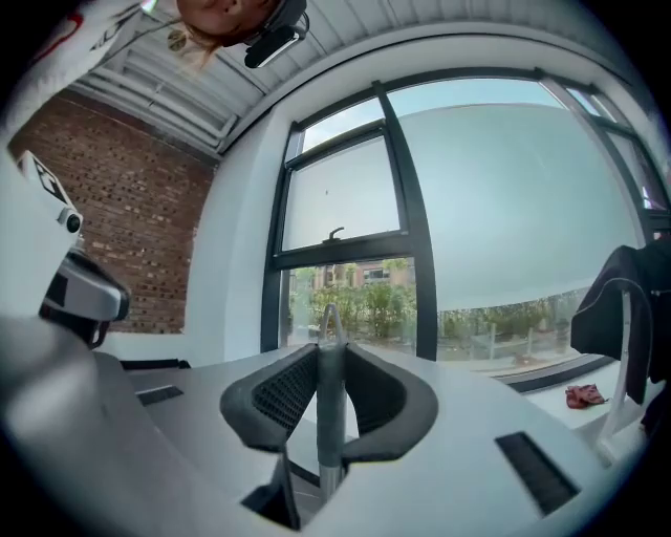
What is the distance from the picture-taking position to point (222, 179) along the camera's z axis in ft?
4.372

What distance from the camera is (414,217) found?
657mm

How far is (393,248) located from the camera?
2.309 feet

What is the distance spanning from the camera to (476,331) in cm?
50.7

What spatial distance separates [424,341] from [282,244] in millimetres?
990

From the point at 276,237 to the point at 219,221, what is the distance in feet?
1.655

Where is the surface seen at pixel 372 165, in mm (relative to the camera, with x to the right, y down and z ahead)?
(233, -598, 875)

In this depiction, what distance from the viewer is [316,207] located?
40.30 inches

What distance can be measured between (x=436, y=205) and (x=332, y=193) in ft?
2.012

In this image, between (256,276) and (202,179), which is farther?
(202,179)

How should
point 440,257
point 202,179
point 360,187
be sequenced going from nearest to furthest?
point 440,257
point 360,187
point 202,179

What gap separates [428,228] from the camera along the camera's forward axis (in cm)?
62.1

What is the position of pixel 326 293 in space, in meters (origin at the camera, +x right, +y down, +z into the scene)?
(-0.046, 0.177, 0.917)

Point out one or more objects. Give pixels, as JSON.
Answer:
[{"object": "broom handle", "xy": [322, 421]}]

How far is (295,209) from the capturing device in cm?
112.3

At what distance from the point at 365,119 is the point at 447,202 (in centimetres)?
96.2

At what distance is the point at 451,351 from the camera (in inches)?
21.25
